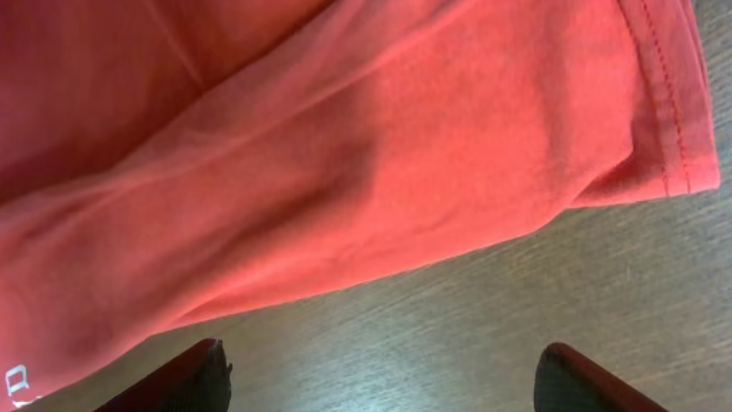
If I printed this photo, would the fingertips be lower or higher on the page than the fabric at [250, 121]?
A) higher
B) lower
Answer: B)
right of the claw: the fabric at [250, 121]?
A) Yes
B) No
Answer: B)
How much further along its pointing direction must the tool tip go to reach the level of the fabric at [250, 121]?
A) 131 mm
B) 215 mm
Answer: A)
